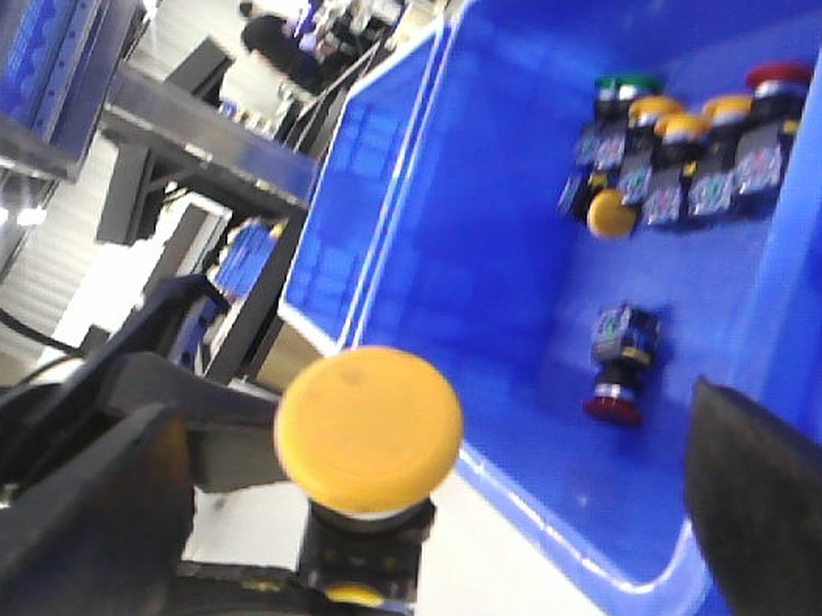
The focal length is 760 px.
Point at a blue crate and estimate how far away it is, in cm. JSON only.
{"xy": [380, 123], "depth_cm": 107.3}
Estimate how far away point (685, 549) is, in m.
0.216
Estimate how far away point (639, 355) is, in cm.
50.0
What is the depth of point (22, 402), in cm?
21.0
